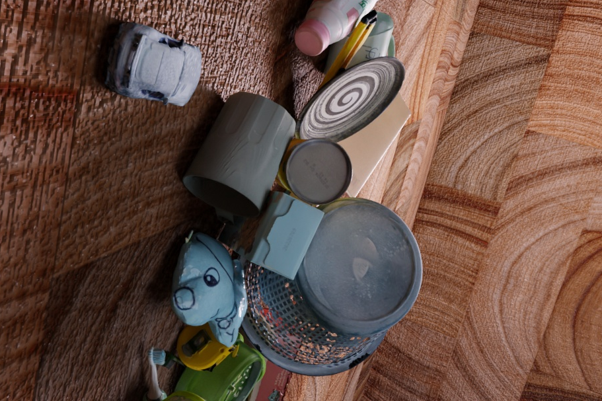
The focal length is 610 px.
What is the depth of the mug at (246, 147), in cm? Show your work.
Opposite edges: (270, 100), (216, 209)
True span: about 12.8 cm
Span in the image = sqrt((270 - 216)^2 + (209 - 100)^2) = 122 px
Distance from the camera = focal length * true span / span in the image = 610 * 12.8 / 122 = 64.0 cm
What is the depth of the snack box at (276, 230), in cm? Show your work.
Opposite edges: (298, 199), (265, 269)
True span: about 8.4 cm
Span in the image = sqrt((298 - 265)^2 + (269 - 199)^2) = 77 px
Distance from the camera = focal length * true span / span in the image = 610 * 8.4 / 77 = 66.5 cm
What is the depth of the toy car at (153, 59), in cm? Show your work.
Opposite edges: (109, 52), (200, 79)
True span: about 7.4 cm
Span in the image = sqrt((200 - 109)^2 + (79 - 52)^2) = 95 px
Distance from the camera = focal length * true span / span in the image = 610 * 7.4 / 95 = 47.5 cm
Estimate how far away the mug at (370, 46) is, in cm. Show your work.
Opposite edges: (324, 72), (390, 16)
True span: about 12.9 cm
Span in the image = sqrt((390 - 324)^2 + (72 - 16)^2) = 87 px
Distance from the camera = focal length * true span / span in the image = 610 * 12.9 / 87 = 90.4 cm
